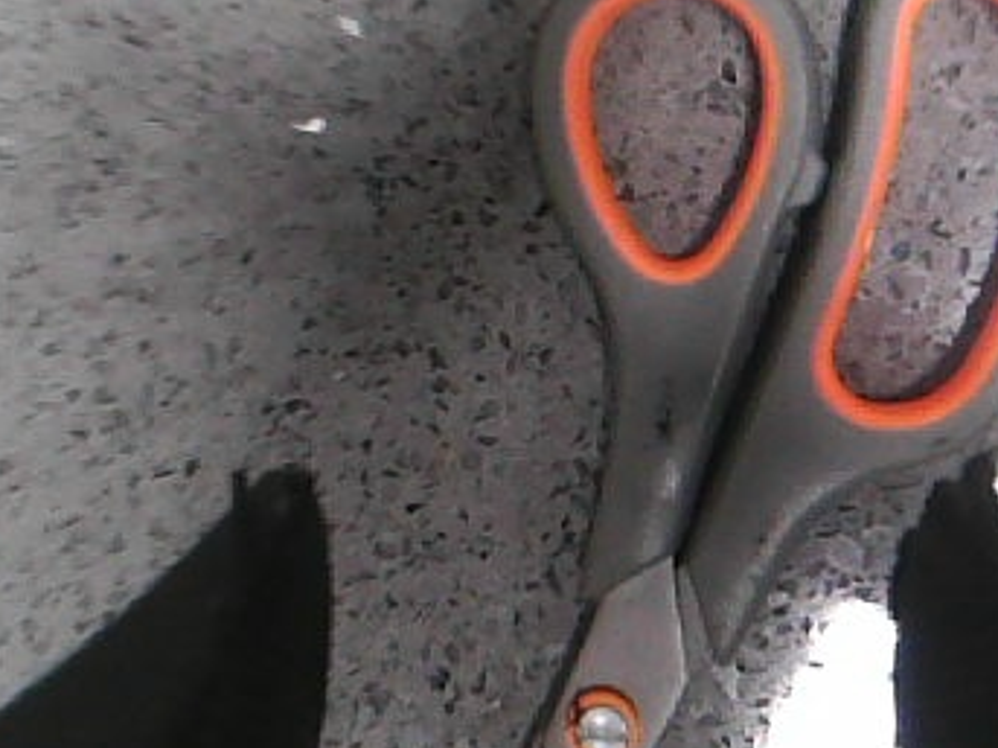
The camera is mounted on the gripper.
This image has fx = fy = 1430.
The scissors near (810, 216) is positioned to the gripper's right.
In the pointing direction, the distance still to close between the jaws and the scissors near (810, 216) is 88 millimeters.
